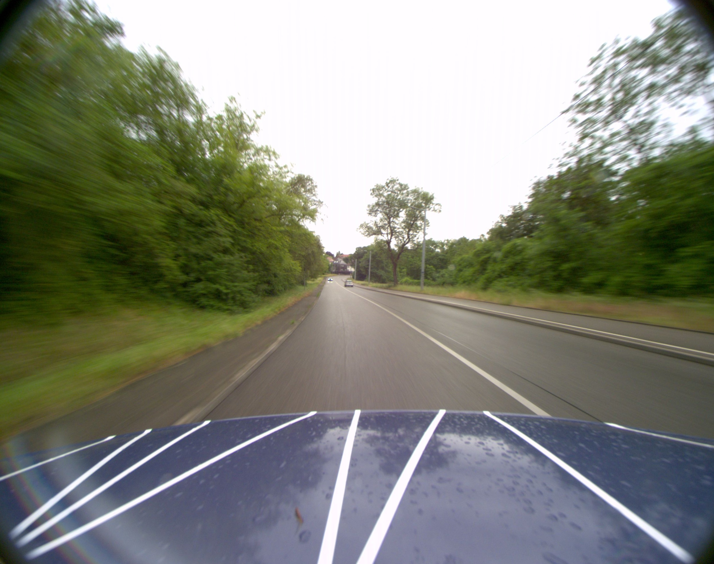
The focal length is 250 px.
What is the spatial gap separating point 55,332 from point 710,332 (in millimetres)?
15063

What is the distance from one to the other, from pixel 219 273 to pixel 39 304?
4.91 metres

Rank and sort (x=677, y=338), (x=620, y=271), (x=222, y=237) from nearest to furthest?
1. (x=677, y=338)
2. (x=222, y=237)
3. (x=620, y=271)

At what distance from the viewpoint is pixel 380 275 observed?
2464 inches

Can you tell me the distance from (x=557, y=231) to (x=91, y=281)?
63.1ft

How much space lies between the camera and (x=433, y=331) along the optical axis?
7811 mm

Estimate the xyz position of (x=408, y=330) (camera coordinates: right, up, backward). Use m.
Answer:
(1.63, -1.48, -8.20)

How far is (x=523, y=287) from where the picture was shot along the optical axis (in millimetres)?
15112

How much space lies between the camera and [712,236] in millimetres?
9004

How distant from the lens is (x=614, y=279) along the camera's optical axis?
11.0m

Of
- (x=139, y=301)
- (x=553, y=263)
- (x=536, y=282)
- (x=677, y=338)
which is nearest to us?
(x=677, y=338)

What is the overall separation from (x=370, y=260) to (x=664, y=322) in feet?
188

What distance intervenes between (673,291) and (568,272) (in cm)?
358

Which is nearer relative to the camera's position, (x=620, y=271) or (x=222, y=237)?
(x=222, y=237)

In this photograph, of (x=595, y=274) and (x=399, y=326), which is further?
(x=595, y=274)

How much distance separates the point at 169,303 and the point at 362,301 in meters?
12.3

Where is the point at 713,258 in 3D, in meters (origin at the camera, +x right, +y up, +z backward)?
(11.40, 0.84, -8.06)

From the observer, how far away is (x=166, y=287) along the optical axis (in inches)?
368

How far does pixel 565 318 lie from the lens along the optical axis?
30.1ft

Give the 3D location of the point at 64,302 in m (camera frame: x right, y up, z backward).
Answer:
(-6.25, -0.38, -5.34)

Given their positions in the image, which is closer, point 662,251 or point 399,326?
point 399,326

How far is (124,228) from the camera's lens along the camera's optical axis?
535 centimetres

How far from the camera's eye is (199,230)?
1030 cm
